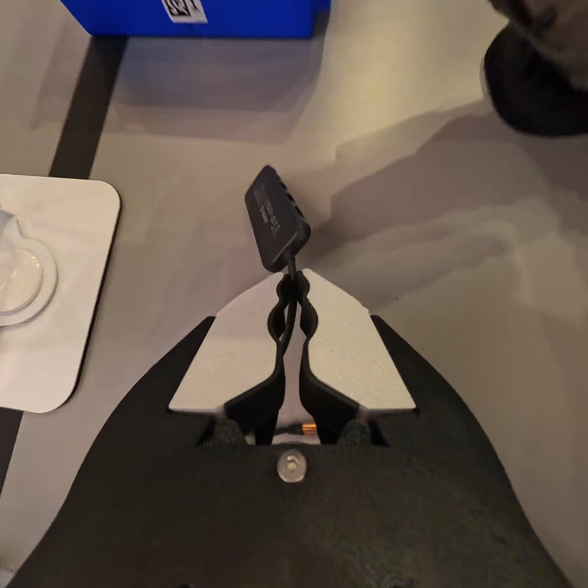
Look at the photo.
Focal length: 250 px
How far away from the viewer does the slim black hub seen at (277, 219) sit? Answer in mm. No need to be exact. Don't use digits. Answer: One hundred sixty-two millimetres
Report the depth value at the grey counter seen at (382, 159). Answer in mm. No need to be exact. Don't use digits. Answer: Two hundred forty-two millimetres
What's the distance from my viewpoint to pixel (21, 118)? Answer in mm. No need to be exact. Don't use digits. Answer: Two hundred eighty millimetres
In this picture, how far from the camera is pixel (265, 117)? Answer in mm. No need to be exact. Don't use digits. Answer: Two hundred fifty-eight millimetres
What's the depth of pixel (368, 374) in this frame? Answer in mm. No need to be exact. Don't use digits. Answer: Seventy-two millimetres
What depth does the camera see pixel (440, 35) at? Answer in mm. No need to be exact. Don't use digits. Answer: Two hundred fifty-nine millimetres
